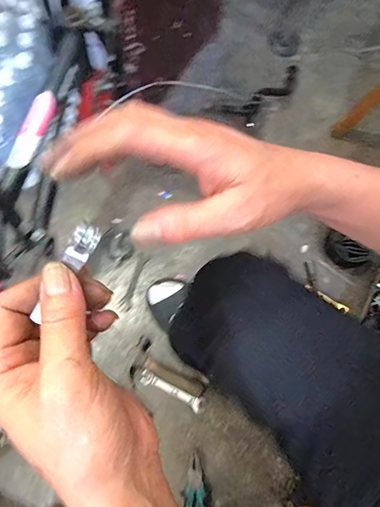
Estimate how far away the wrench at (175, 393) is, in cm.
78.9
